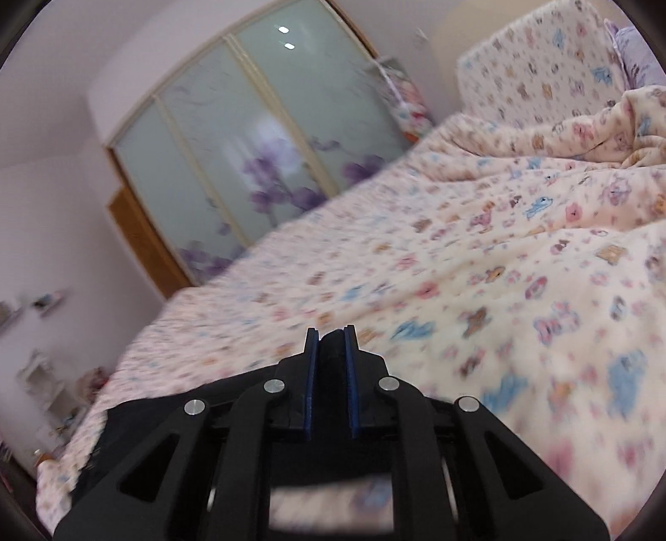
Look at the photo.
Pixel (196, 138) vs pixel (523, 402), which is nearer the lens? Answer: pixel (523, 402)
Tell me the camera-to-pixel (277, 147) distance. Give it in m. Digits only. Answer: 1.95
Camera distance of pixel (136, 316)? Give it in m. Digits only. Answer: 2.59
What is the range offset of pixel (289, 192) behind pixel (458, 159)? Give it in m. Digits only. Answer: 1.49
